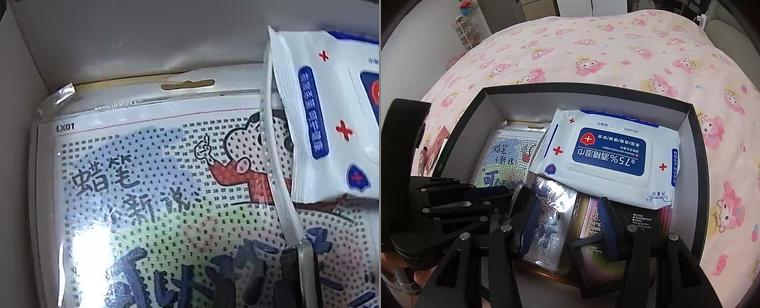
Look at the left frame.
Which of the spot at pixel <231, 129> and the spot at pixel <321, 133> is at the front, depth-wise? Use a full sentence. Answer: Of the two, the spot at pixel <231, 129> and the spot at pixel <321, 133>, the one nearest the camera is the spot at pixel <321, 133>.
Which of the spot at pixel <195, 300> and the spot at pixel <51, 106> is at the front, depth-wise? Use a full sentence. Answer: Of the two, the spot at pixel <195, 300> and the spot at pixel <51, 106>, the one nearest the camera is the spot at pixel <195, 300>.
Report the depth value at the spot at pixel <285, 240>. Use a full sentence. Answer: The range from the camera to the spot at pixel <285, 240> is 14.2 centimetres.
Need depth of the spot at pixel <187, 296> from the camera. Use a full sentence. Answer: The camera is separated from the spot at pixel <187, 296> by 13.4 centimetres.
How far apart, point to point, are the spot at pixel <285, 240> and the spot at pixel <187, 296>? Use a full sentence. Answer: The segment joining the spot at pixel <285, 240> and the spot at pixel <187, 296> has a length of 5.5 centimetres.
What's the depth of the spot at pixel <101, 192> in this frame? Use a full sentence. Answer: The camera sees the spot at pixel <101, 192> at a depth of 15.3 centimetres.
